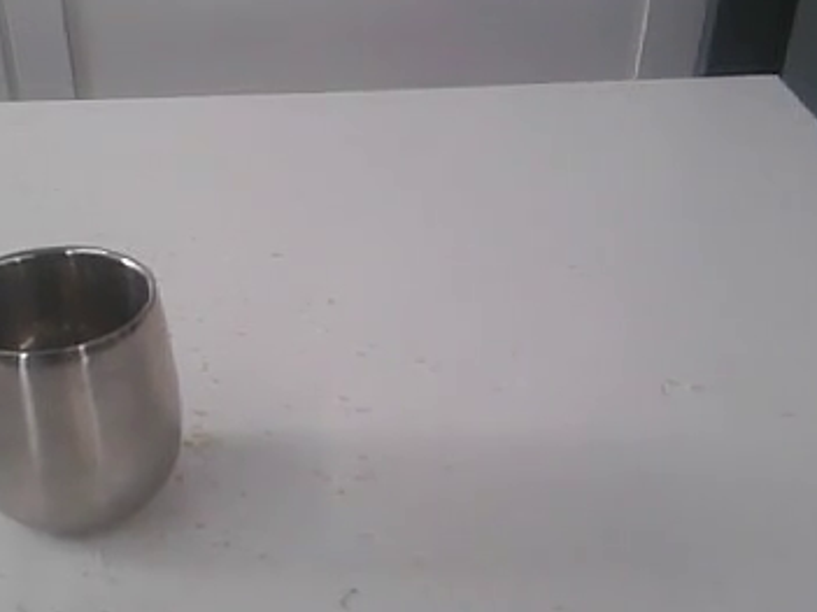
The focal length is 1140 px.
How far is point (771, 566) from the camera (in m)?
0.360
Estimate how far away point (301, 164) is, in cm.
62.5
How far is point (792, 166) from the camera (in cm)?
58.1
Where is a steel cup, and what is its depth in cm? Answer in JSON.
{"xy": [59, 392], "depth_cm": 35.2}
